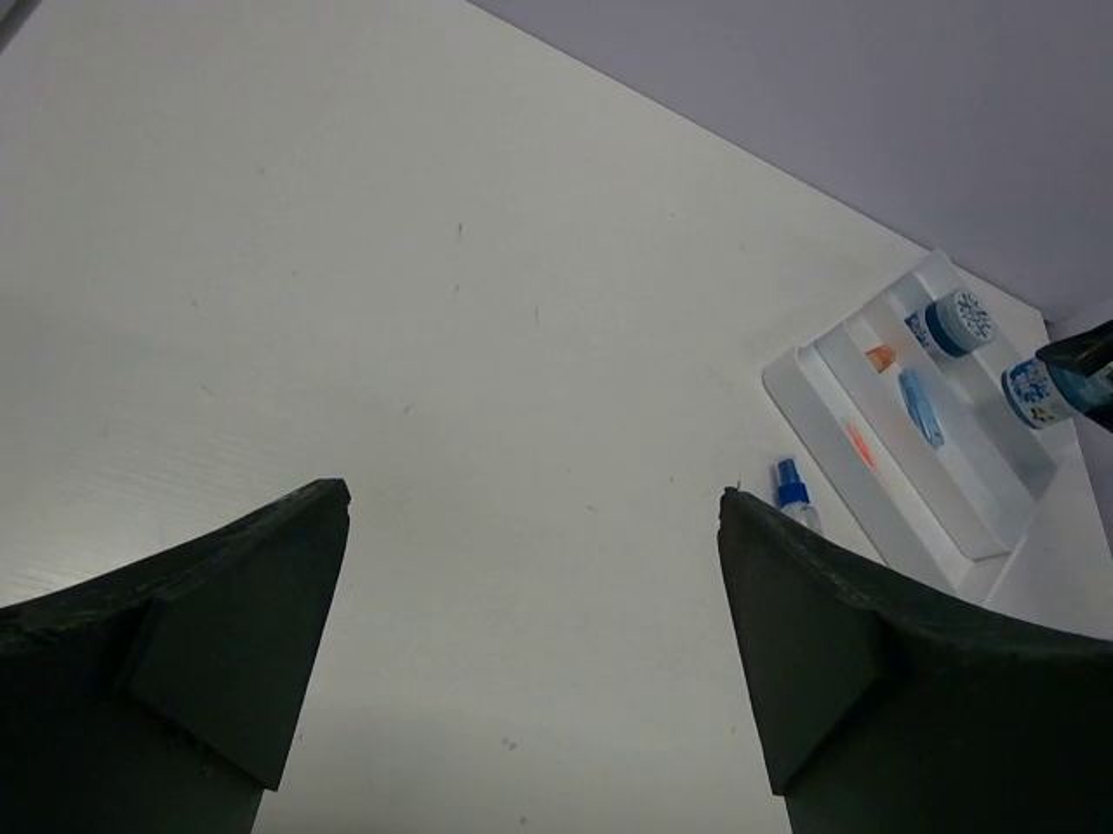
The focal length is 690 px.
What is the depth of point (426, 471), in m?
0.431
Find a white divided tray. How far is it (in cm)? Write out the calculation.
Location: (945, 511)
Endpoints: (854, 315), (1015, 548)
Size in pixels = sqrt((1015 - 854)^2 + (548 - 315)^2) = 283 px
Actual size: about 26.9 cm
Depth = focal length * actual size / size in pixels = 690 * 26.9 / 283 = 65.6 cm
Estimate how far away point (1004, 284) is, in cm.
88.2
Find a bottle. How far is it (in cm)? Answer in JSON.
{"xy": [797, 503], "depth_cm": 53.9}
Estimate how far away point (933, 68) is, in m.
0.636
